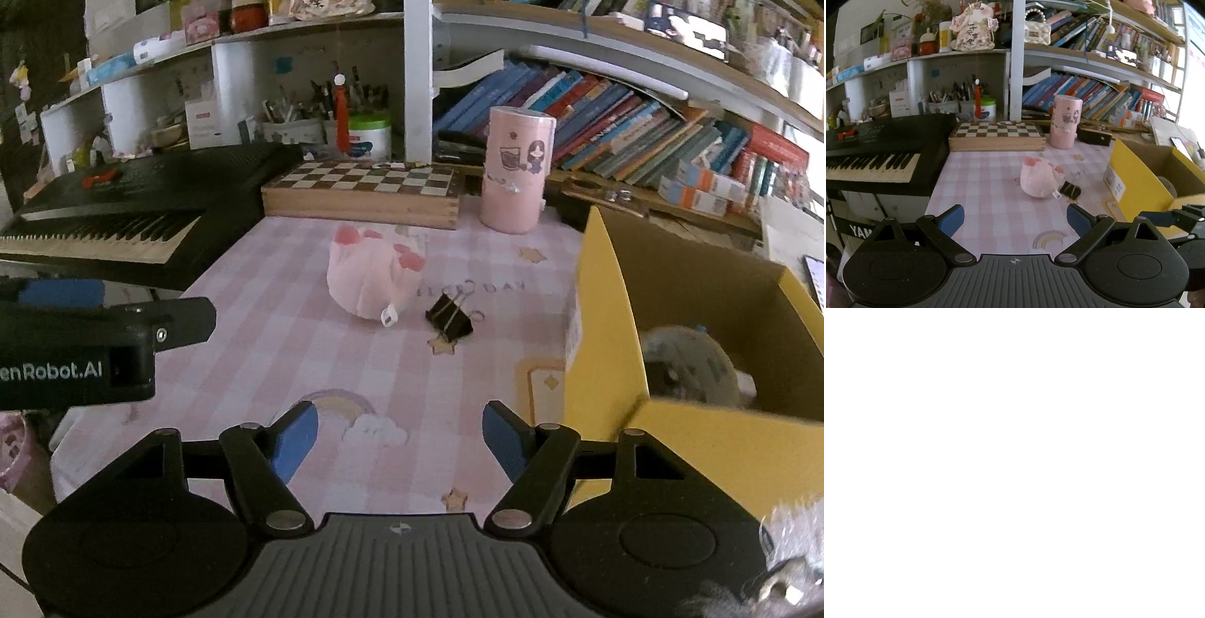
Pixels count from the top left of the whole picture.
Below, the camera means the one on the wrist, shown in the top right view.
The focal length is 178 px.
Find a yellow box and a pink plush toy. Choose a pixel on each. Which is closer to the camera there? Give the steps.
Yellow box: pixel (1139, 190), depth ~ 27.5 cm
Pink plush toy: pixel (1039, 180), depth ~ 32.6 cm
Depths: 27.5 < 32.6
Closer to the camera: yellow box
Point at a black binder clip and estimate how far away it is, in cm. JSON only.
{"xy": [1071, 190], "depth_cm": 36.5}
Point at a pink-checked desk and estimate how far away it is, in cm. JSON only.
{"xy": [992, 190], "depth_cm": 37.5}
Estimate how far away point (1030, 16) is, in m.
0.479
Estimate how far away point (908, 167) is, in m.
0.403
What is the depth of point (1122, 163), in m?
0.339
